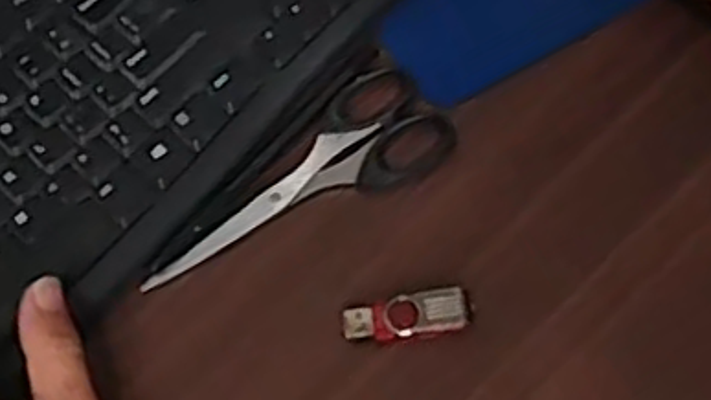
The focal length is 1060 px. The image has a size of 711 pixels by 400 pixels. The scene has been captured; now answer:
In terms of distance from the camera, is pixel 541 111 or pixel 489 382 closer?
pixel 489 382

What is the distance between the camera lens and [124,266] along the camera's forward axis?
0.47 m

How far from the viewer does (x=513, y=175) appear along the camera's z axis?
0.47m

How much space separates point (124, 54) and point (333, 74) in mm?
99

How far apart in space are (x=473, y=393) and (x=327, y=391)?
62mm

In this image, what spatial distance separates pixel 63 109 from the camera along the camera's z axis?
1.641 feet

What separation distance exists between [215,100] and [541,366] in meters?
0.19

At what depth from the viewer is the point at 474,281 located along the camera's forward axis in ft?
1.49

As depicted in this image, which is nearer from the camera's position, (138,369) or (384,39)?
(138,369)

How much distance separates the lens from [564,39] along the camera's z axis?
50.9 centimetres

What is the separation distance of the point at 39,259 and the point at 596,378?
24.6 centimetres

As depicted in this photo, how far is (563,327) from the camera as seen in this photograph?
0.44 metres

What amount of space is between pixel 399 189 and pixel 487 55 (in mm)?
81

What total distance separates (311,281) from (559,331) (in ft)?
0.36

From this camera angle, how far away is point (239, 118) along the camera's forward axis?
49.6cm

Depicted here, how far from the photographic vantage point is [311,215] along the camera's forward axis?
484 mm

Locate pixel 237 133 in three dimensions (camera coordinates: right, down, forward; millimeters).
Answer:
(-54, -31, 495)

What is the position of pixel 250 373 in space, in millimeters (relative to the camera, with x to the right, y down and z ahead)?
(-45, 75, 459)

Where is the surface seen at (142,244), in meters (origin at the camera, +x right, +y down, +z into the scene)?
(-0.095, 0.020, 0.478)

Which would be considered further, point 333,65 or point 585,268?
point 333,65

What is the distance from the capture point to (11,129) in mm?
500
